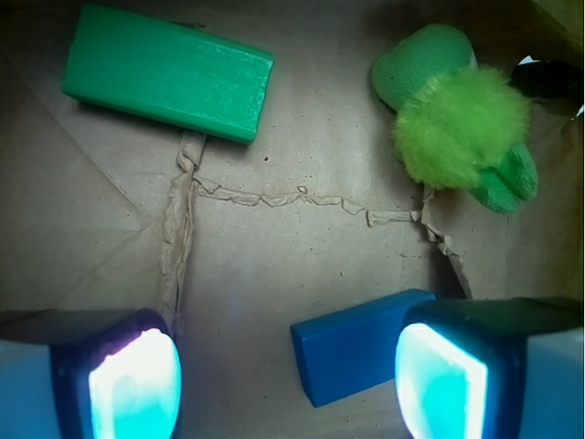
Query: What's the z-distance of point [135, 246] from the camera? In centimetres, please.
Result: Estimated at 10.7cm.
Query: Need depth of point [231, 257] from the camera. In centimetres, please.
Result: 11.4cm, roughly.
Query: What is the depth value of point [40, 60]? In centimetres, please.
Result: I'd say 10.0cm.
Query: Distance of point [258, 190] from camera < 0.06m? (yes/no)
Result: no
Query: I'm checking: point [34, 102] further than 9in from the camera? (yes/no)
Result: no
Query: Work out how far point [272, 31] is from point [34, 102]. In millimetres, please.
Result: About 93mm, straight-line.
